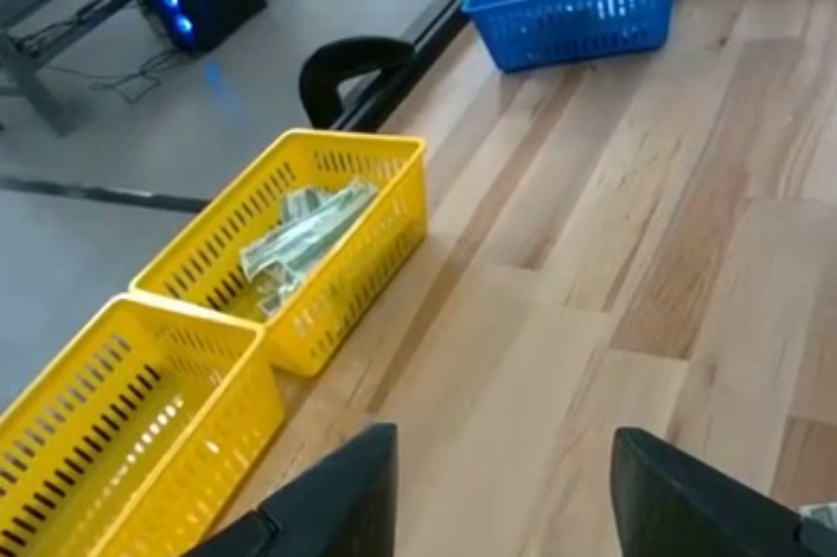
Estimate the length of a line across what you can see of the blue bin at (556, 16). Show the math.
Actual size ≈ 14.3 cm
Opposite edges: (470, 16), (669, 16)
Apparent size = 669 - 470 = 199 px
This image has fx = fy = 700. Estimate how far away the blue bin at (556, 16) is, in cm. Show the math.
Depth = focal length × actual size / apparent size = 700 × 14.3 / 199 = 50.3 cm
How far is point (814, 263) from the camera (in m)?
0.333
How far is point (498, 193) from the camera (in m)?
0.444
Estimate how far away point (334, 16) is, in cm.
321.8
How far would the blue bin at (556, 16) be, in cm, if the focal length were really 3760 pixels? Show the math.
Depth = focal length × actual size / apparent size = 3760 × 14.3 / 199 = 270.2 cm
